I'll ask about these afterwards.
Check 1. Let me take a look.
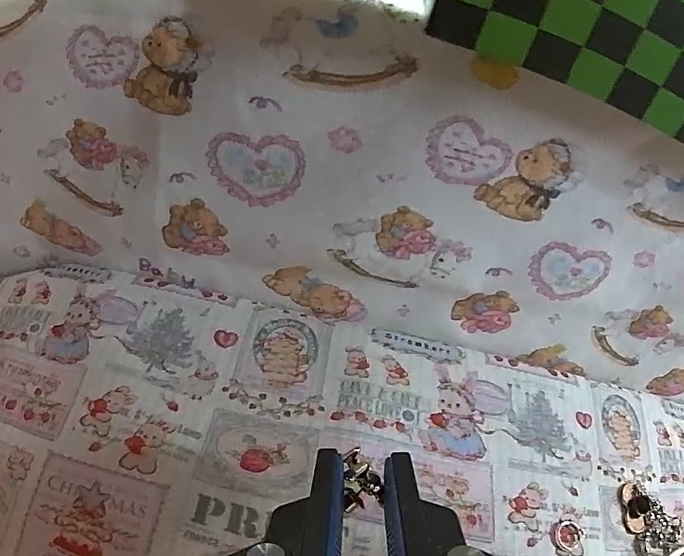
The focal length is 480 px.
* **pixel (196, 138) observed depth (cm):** 16.3
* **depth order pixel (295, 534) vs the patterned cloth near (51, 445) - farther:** patterned cloth near (51, 445)
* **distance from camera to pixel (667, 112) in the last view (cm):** 10.9
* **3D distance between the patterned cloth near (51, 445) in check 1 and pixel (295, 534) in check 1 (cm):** 12.9
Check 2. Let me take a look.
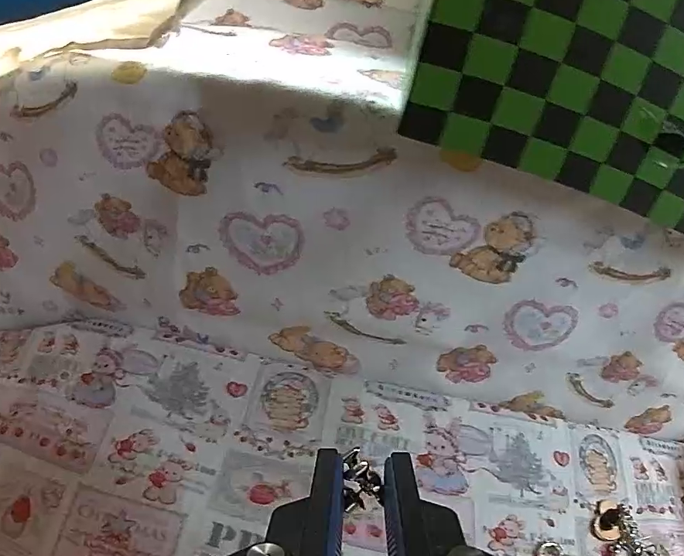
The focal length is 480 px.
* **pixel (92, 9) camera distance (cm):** 15.6
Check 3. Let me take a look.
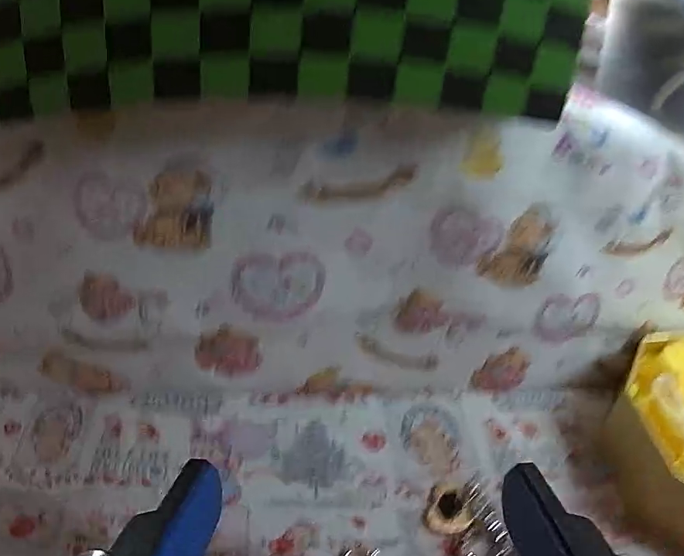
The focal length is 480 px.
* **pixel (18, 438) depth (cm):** 17.7
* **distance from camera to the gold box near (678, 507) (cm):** 14.7
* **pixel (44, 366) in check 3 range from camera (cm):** 19.4
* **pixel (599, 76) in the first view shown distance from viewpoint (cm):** 10.8
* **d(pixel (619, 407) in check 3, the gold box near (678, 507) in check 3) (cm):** 5.7
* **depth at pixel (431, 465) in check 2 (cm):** 21.0
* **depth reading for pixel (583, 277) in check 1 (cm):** 18.5
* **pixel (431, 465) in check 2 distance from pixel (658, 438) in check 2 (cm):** 17.2
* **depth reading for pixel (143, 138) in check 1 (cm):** 16.4
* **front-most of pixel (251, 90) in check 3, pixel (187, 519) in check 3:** pixel (187, 519) in check 3
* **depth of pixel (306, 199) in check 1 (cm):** 17.6
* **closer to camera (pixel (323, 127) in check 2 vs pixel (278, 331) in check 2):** pixel (323, 127) in check 2
